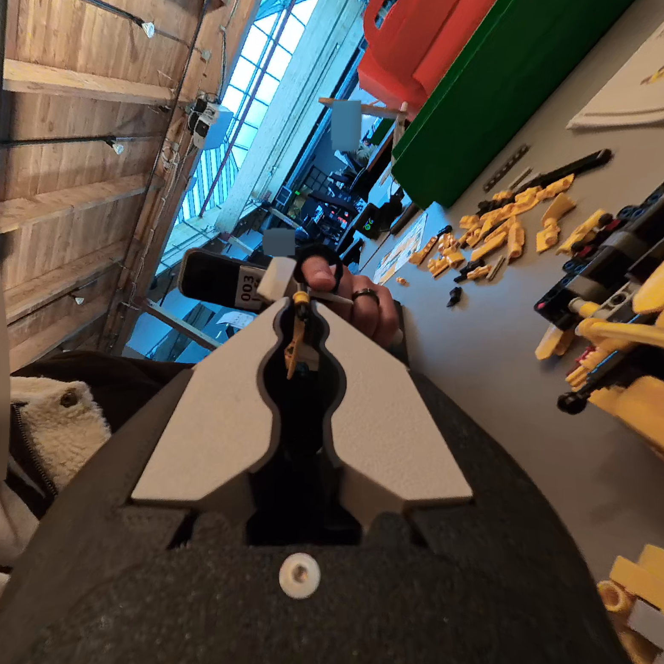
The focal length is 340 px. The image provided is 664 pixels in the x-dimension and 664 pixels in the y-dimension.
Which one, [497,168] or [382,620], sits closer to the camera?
[382,620]

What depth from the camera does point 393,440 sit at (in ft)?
0.249

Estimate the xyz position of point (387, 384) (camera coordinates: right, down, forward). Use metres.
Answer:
(0.014, 0.014, 0.092)

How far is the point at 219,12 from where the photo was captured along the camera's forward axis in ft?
13.504

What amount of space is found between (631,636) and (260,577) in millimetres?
124

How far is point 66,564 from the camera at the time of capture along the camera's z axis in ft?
0.165

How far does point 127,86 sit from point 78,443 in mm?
4789

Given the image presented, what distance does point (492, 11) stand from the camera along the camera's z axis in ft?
1.770

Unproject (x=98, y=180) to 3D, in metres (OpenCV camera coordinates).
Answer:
(-3.035, -1.935, 4.242)

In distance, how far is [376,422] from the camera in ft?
0.262

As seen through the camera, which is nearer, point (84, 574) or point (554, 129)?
point (84, 574)

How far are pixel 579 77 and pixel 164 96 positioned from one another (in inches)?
198.07

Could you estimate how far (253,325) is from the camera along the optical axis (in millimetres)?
113

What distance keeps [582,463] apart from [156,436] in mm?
167

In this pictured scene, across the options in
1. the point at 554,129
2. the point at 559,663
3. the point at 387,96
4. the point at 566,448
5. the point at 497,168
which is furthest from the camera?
the point at 387,96

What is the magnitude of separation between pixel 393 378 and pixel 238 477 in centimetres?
4.8

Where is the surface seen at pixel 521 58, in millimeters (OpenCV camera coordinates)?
(208, -304, 409)

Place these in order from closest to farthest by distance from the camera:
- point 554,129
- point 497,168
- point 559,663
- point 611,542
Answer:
point 559,663 < point 611,542 < point 554,129 < point 497,168

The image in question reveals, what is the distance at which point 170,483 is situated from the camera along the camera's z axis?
0.208ft

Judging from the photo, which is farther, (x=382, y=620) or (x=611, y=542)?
(x=611, y=542)

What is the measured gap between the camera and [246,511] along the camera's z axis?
6.9 cm

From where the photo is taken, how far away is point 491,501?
0.065 m

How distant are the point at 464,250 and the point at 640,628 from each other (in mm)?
335
